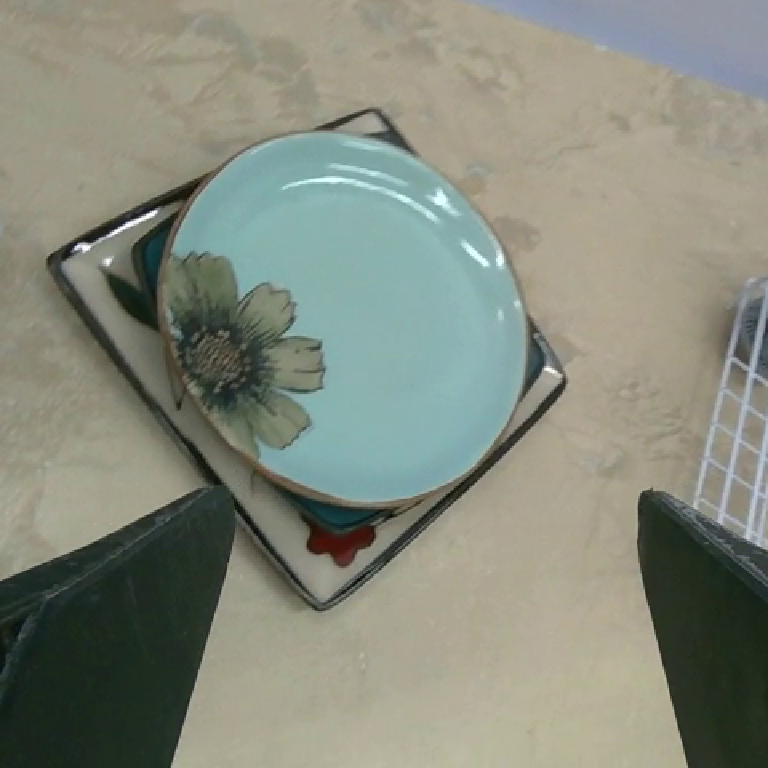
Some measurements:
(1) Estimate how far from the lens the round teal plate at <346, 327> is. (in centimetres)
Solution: 36.1 cm
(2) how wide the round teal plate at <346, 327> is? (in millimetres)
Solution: 193 mm
